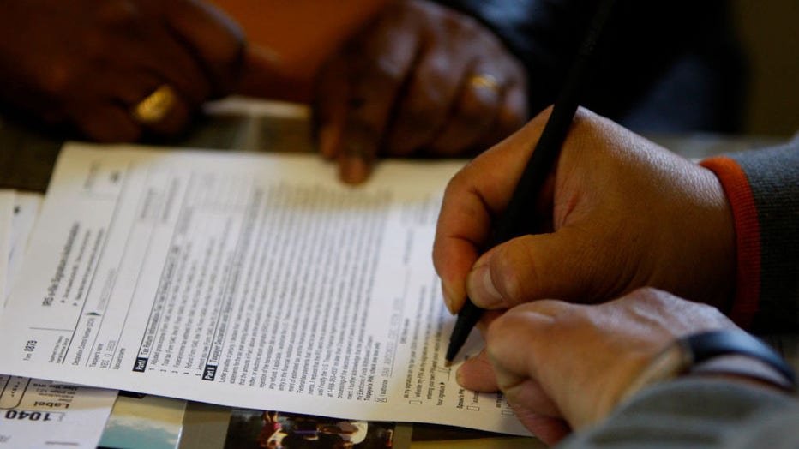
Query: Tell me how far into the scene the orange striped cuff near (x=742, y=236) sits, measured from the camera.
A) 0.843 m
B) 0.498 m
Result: B
